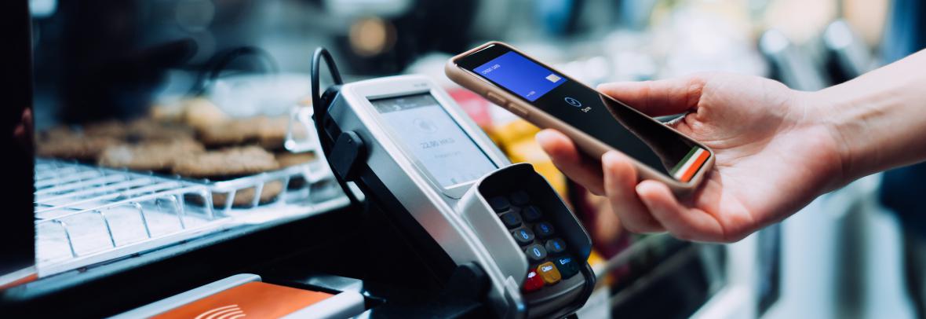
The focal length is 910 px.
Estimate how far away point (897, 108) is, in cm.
51.7
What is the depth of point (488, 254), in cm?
40.0
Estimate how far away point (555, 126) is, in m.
0.429
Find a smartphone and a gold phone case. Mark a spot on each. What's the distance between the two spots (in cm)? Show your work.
Smartphone: at (581, 114), depth: about 44.5 cm
Gold phone case: at (562, 126), depth: about 42.7 cm
Difference in the image plane: about 1.3 cm
Depth difference = 44.5 - 42.7 = 1.8 cm
Total distance = sqrt(difference in the image plane^2 + depth difference^2) = sqrt(1.3^2 + 1.8^2) = 2.2 cm
